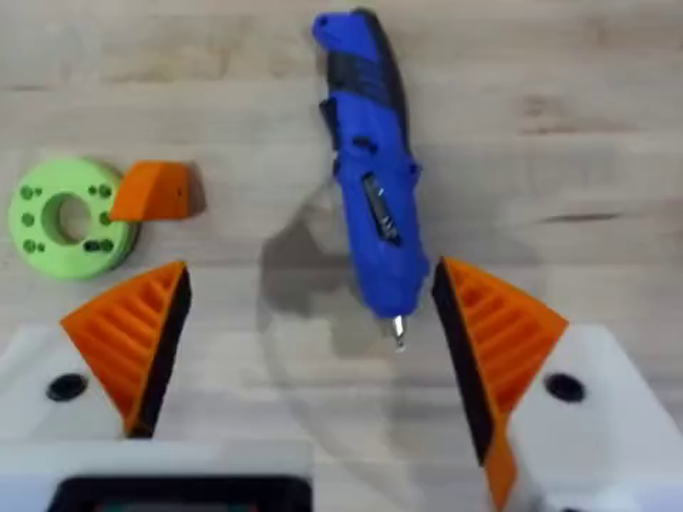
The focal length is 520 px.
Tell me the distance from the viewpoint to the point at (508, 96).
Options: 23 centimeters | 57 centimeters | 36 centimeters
36 centimeters
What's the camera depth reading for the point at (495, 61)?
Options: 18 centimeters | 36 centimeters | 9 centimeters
36 centimeters
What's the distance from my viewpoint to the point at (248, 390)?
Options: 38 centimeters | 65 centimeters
38 centimeters
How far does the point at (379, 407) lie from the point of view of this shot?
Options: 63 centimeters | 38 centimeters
38 centimeters
